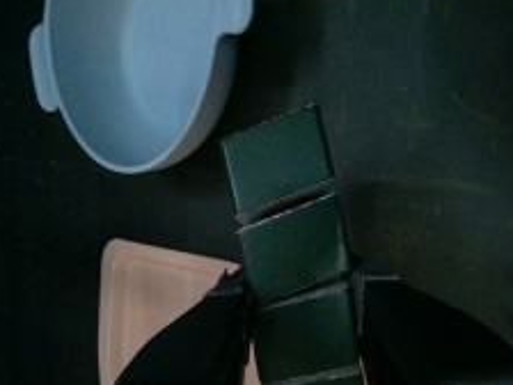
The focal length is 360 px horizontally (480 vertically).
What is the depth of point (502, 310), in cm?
17.7
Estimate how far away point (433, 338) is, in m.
0.083
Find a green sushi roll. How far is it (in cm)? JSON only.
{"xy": [291, 262], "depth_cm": 12.0}
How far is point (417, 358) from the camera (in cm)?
8.0
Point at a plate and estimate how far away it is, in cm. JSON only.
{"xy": [170, 285], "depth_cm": 24.2}
